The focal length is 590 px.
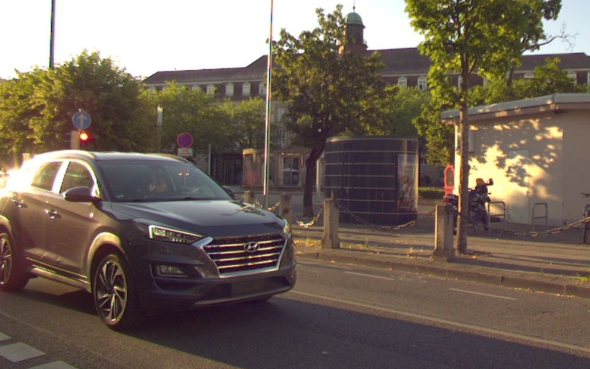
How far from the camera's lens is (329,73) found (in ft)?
69.5

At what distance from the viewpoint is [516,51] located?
11465mm

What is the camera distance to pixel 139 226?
5391 mm

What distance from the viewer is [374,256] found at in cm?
1150

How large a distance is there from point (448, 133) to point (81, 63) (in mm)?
18776

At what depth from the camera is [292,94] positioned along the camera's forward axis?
2493 centimetres

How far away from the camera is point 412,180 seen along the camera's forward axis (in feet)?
59.0

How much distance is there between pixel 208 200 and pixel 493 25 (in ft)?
22.6

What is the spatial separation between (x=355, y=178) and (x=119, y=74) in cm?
1735

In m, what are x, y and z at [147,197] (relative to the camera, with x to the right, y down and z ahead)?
(-1.76, 0.15, 7.39)

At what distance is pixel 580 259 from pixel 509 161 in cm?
956

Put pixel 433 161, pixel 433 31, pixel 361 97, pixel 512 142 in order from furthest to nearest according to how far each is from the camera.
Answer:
pixel 433 161
pixel 361 97
pixel 512 142
pixel 433 31

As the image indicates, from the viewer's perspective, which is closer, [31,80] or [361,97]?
[361,97]

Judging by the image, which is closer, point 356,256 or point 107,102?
point 356,256

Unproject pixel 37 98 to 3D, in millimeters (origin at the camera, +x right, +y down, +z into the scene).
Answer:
(-12057, -3975, 29149)

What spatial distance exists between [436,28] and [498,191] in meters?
11.1

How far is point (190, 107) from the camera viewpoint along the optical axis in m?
79.0

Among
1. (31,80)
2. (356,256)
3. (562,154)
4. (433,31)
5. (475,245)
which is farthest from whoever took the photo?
(31,80)

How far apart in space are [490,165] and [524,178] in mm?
1687

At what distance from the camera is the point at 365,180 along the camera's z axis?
59.1 ft

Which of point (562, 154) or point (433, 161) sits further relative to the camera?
point (433, 161)

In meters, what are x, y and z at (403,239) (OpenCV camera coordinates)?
(2.64, 1.31, 14.34)

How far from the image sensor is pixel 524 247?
12.6m
